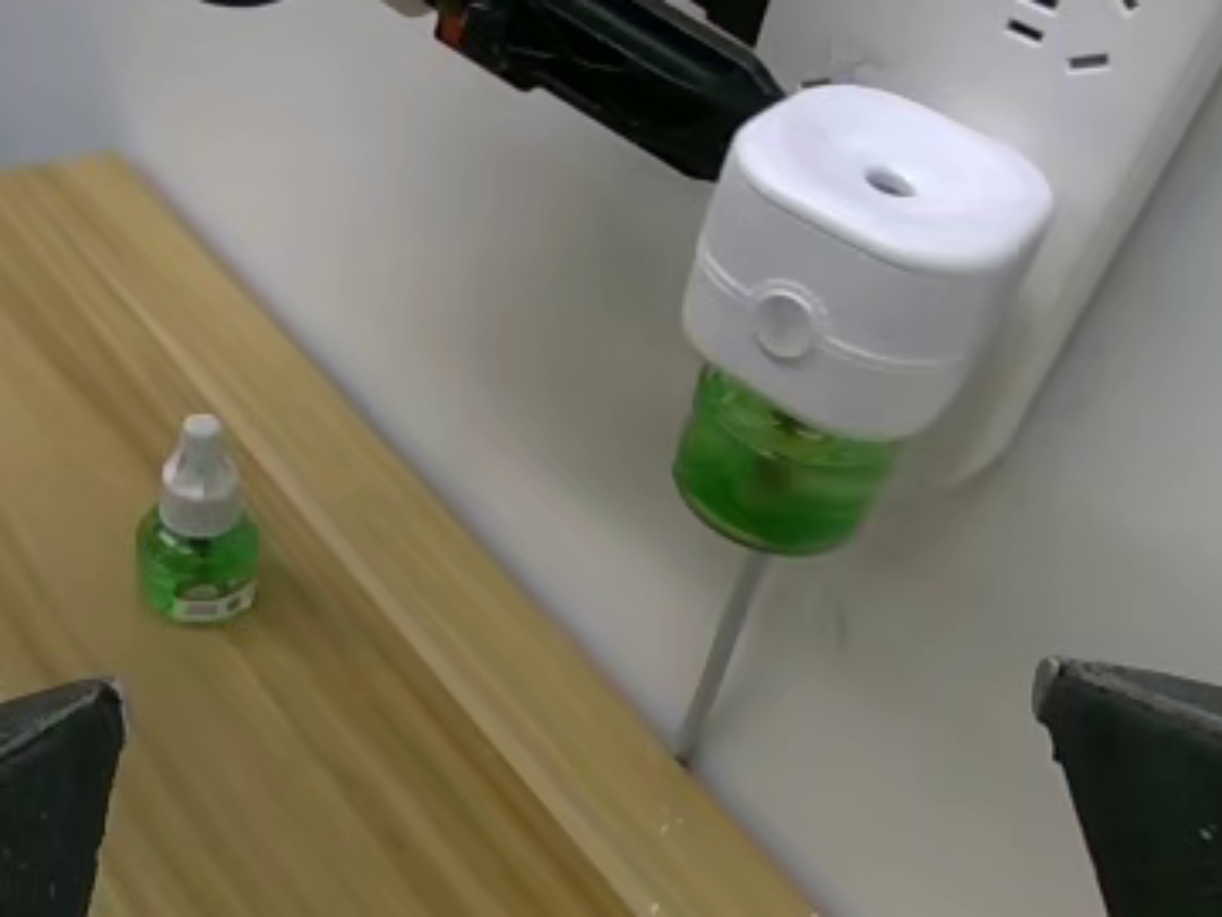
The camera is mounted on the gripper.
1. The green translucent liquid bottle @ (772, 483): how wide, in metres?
~0.042 metres
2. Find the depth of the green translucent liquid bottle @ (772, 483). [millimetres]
~280 millimetres
